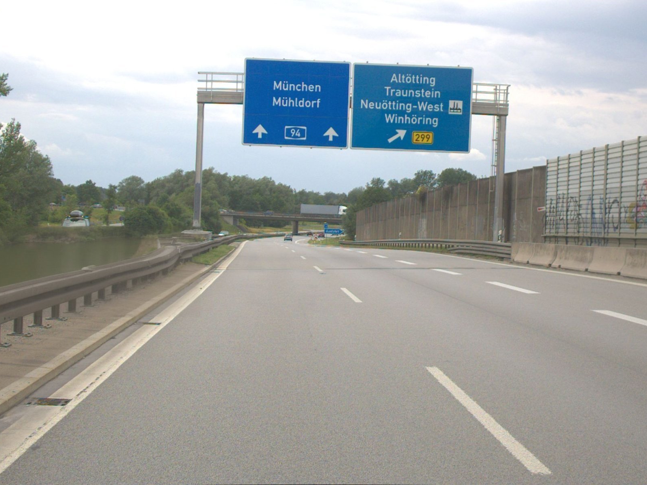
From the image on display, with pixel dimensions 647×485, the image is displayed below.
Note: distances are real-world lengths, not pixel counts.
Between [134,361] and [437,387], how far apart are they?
3731 mm

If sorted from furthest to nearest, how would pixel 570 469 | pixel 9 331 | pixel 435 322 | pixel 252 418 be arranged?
pixel 435 322 → pixel 9 331 → pixel 252 418 → pixel 570 469

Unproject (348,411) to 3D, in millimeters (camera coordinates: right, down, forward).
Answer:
(206, 1377, 11387)

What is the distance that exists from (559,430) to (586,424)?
0.49 metres

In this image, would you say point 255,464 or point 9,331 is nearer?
point 255,464

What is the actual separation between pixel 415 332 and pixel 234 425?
937 centimetres

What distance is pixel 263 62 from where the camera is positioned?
2685 inches

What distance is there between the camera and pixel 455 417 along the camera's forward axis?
11071 mm

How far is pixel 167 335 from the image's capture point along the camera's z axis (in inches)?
739

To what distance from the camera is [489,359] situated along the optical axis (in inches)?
627

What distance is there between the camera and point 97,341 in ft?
53.8

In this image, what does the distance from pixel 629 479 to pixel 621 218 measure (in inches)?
1563

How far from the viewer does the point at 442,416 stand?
438 inches

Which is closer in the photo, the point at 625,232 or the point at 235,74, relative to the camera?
the point at 625,232

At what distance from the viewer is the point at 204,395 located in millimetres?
12280

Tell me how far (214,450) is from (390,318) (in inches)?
516

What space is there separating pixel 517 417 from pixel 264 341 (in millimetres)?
7291

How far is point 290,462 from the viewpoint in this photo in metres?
8.90

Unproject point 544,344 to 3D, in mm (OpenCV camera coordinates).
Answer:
(2836, 1302, 17853)

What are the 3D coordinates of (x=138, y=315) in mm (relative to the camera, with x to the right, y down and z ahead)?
(-2809, 1096, 21022)

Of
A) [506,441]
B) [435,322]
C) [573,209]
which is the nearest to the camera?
[506,441]

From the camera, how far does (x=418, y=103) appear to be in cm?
6860

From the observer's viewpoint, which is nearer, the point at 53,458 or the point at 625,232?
the point at 53,458
